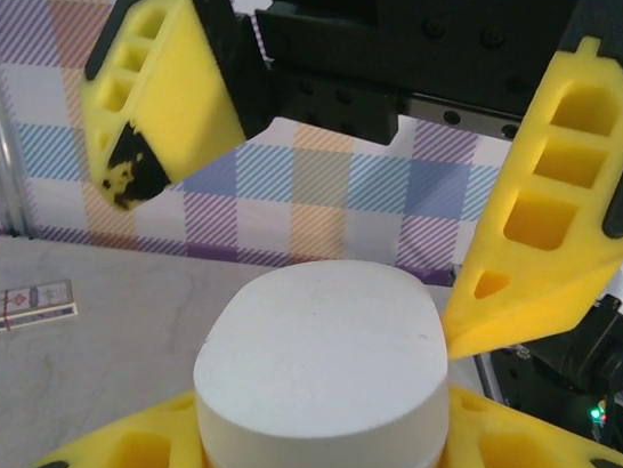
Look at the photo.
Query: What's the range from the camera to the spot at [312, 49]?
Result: Roughly 6.0 inches
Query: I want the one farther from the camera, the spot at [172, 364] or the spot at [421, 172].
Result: The spot at [421, 172]
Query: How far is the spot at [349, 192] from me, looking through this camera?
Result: Roughly 27.2 inches
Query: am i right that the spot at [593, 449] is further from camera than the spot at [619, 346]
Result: No
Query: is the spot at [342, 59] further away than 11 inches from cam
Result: No
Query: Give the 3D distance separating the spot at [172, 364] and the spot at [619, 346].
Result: Roughly 16.2 inches
